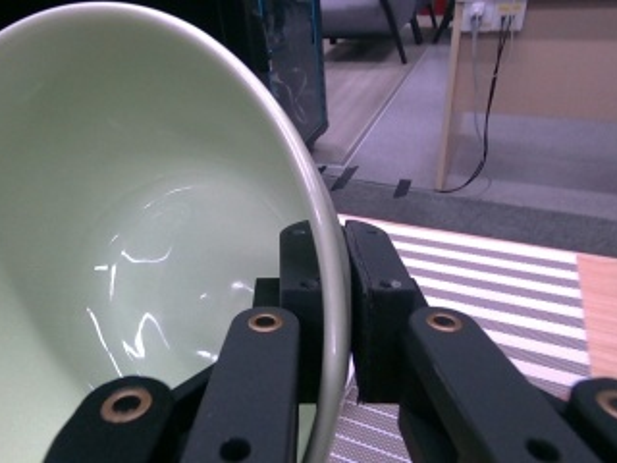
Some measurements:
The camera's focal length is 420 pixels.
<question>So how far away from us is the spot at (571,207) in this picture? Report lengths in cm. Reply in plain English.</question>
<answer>Seen from the camera, the spot at (571,207) lies at a depth of 152.8 centimeters.</answer>
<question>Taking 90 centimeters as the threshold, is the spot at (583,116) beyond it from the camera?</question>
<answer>Yes</answer>
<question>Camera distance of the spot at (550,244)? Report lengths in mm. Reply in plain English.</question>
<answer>From the viewpoint of this photo, the spot at (550,244) is 1383 millimeters away.</answer>
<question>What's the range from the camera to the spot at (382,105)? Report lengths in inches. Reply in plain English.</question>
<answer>From the lens, the spot at (382,105) is about 94.2 inches away.</answer>
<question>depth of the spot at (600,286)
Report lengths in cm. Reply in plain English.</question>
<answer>The camera is separated from the spot at (600,286) by 36.3 centimeters.</answer>
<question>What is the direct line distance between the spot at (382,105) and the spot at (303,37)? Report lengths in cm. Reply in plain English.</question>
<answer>From the spot at (382,105) to the spot at (303,37) it is 77.7 centimeters.</answer>
